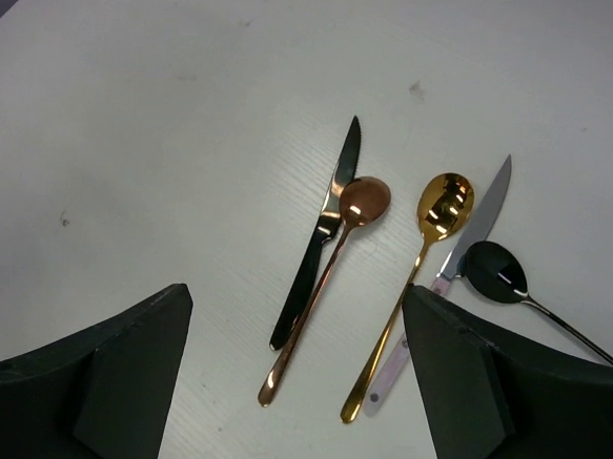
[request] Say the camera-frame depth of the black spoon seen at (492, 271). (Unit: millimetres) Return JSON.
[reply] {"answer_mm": 306}
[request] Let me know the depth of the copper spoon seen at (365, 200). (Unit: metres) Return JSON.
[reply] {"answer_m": 0.342}
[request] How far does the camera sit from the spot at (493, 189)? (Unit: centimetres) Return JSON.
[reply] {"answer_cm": 34.0}
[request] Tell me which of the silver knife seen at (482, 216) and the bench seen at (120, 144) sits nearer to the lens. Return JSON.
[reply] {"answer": "silver knife"}
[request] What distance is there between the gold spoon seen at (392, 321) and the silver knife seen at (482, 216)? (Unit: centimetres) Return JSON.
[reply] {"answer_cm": 11.1}
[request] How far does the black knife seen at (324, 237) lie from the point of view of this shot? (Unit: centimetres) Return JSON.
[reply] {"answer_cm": 34.6}
